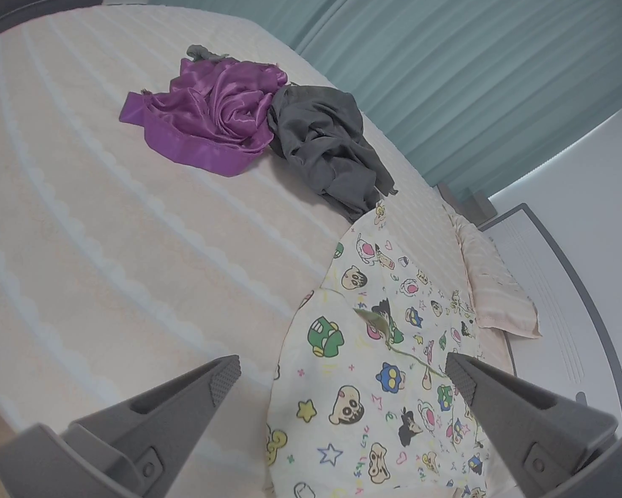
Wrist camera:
Input: Say the depth of pixel column 450, row 128. (in centimeters) Round it. Digits only.
Output: 118
Input: Say the depth of pixel column 386, row 147. (in centimeters) Round it. Digits only.
Output: 96
Input: Say the depth of pixel column 470, row 214. (in centimeters) Round it. Digits only.
Output: 139
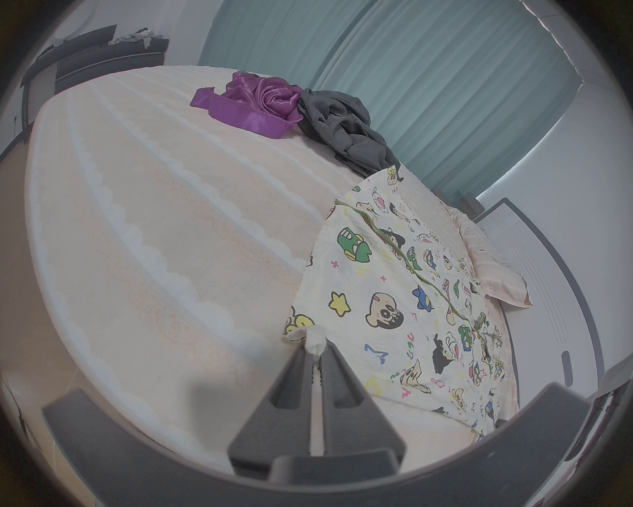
Input: Say the depth of pixel column 447, row 179. (in centimeters) Round it. Digits only.
Output: 127
Input: Say the depth of pixel column 211, row 277. (in centimeters) Round it. Digits only.
Output: 11
Input: Say the depth of pixel column 274, row 176. (in centimeters) Round it. Digits only.
Output: 20
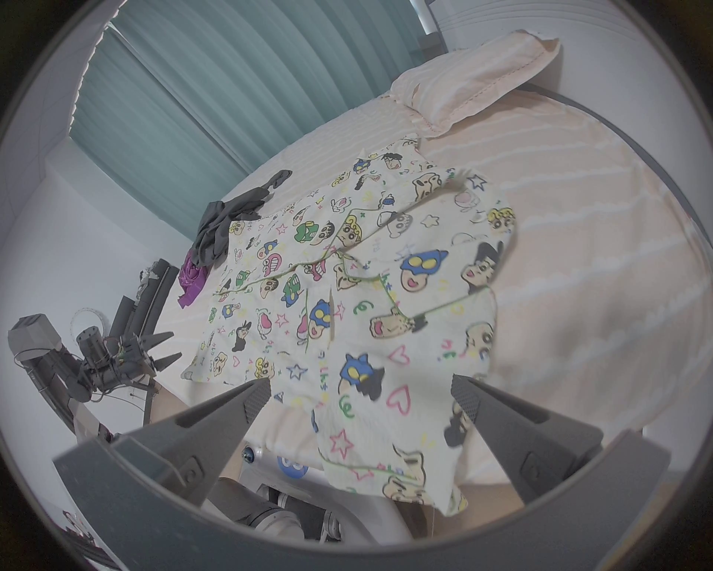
Input: Say the depth of pixel column 423, row 341. (in centimeters) Round it. Digits only.
Output: 16
Input: Say the depth of pixel column 419, row 314. (in centimeters) Round it. Digits only.
Output: 18
Input: Say the depth of pixel column 333, row 134. (in centimeters) Round it. Digits only.
Output: 68
